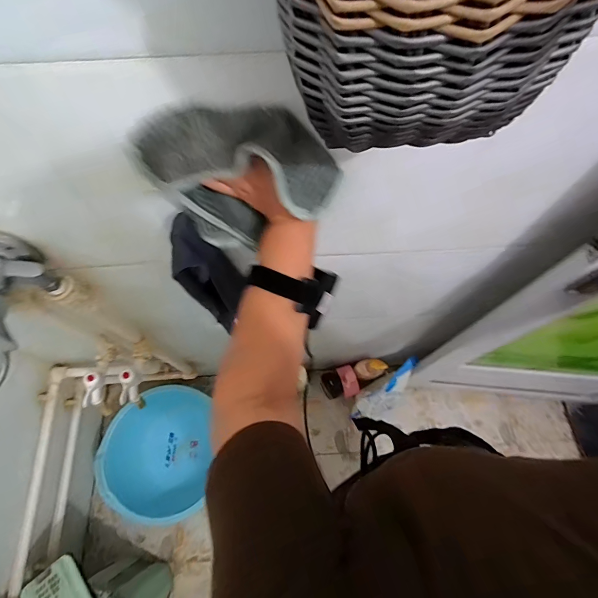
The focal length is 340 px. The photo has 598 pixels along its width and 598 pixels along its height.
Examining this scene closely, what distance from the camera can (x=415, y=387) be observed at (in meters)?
1.29

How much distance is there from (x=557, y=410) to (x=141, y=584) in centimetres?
145.9

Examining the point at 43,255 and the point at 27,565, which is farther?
the point at 27,565

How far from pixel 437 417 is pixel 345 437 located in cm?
35.4

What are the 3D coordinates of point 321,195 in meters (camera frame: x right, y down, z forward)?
(0.021, -0.096, 0.320)

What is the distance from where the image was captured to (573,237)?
47.9 centimetres

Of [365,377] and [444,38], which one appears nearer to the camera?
[444,38]

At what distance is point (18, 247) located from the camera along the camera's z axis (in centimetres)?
44.9

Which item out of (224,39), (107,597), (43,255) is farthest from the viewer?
(107,597)

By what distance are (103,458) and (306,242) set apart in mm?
1088

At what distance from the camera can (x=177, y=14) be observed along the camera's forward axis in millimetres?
224

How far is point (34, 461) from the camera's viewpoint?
3.062 feet

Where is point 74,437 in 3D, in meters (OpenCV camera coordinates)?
(-0.714, 0.442, 1.089)

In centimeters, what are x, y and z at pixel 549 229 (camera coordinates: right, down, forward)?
(35.5, -9.8, 48.5)

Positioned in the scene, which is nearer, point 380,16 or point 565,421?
point 380,16

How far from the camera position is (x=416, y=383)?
128.2cm

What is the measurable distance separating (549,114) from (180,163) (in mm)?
418

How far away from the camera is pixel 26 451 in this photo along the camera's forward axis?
0.92m

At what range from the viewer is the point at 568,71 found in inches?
14.17

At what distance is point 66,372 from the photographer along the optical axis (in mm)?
1010

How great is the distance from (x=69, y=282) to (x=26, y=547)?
0.85m

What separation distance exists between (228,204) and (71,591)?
3.171 feet

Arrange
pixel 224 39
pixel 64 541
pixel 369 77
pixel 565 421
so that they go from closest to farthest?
pixel 369 77, pixel 224 39, pixel 64 541, pixel 565 421
